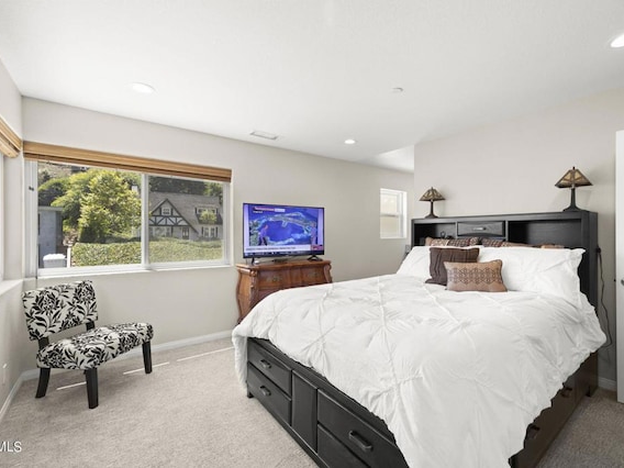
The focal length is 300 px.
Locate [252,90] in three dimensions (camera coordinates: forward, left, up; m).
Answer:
(2.60, 0.50, 1.22)

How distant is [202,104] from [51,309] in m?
2.15

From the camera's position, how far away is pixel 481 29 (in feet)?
5.66

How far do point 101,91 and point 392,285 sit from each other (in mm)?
2976

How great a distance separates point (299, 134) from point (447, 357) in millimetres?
3139

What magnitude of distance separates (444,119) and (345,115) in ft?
3.47

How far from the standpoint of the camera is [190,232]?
12.5 feet

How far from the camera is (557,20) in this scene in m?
1.63

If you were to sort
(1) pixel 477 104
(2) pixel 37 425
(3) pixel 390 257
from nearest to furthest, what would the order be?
(2) pixel 37 425, (1) pixel 477 104, (3) pixel 390 257

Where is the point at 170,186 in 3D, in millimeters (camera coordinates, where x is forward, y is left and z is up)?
(3657, 1653, 563)

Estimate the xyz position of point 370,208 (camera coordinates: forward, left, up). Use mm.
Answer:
(5364, -1062, 460)

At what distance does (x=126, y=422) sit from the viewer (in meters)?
2.11

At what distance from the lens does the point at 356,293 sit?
7.27ft

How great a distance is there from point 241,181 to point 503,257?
3064 millimetres

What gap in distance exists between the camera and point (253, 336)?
88.8 inches

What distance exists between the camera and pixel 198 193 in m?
3.83

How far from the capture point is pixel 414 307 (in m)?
1.80

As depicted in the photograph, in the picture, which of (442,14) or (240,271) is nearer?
(442,14)

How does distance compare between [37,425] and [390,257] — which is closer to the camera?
[37,425]

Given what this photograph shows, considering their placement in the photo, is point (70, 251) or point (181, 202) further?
point (181, 202)

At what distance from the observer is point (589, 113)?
258cm

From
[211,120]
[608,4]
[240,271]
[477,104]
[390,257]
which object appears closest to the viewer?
[608,4]

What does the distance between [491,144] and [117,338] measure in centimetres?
407
